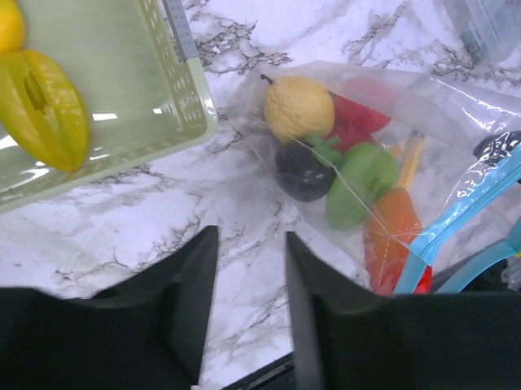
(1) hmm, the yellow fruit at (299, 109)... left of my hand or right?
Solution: right
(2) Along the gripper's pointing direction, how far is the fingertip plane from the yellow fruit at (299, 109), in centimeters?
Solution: around 22.1 centimeters
